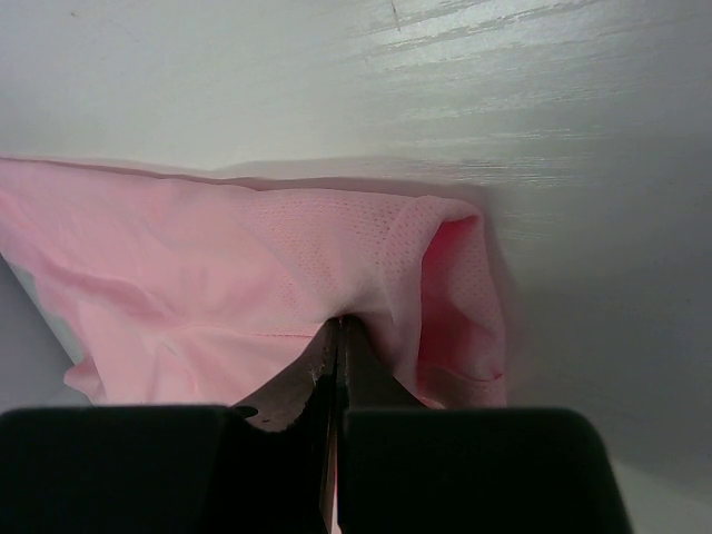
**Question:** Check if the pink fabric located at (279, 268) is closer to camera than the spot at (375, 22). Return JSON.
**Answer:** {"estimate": false}

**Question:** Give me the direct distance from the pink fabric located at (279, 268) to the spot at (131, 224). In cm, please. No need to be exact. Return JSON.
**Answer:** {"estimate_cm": 12}

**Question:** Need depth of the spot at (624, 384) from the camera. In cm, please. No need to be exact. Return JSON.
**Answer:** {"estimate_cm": 10}

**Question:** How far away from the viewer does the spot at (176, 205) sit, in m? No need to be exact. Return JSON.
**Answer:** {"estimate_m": 0.19}

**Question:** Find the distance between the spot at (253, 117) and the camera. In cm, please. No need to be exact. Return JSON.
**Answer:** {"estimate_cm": 14}

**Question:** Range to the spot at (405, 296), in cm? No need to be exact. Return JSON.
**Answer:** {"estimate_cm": 12}

